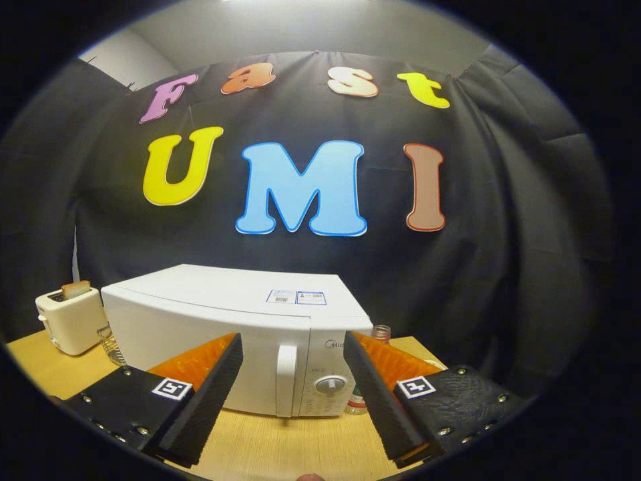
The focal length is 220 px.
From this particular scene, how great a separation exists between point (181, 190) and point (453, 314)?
955 millimetres

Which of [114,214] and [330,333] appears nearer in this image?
[330,333]

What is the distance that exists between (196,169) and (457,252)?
832 mm

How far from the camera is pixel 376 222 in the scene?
556 millimetres

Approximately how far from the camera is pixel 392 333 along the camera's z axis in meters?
0.562

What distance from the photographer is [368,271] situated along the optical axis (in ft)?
1.829

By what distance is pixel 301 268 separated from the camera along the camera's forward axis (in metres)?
0.554

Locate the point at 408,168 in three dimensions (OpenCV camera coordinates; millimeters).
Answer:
(257, -235, 561)

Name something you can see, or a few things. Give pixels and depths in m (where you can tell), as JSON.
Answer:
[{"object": "white microwave", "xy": [224, 314], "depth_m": 0.214}, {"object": "cream toaster", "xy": [70, 321]}, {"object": "round dial", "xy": [330, 385], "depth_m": 0.211}, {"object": "wooden table", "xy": [270, 447]}]

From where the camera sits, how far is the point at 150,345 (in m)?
0.199

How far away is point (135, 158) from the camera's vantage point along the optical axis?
548 mm

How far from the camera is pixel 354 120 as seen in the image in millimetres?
565

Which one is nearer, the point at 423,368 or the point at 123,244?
the point at 423,368

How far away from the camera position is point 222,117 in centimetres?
57.3

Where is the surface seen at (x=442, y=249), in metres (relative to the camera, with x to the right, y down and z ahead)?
(0.354, 0.026, 0.564)

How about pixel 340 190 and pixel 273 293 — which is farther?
pixel 340 190

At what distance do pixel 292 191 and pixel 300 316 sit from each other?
0.409m

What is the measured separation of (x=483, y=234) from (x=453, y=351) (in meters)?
0.462
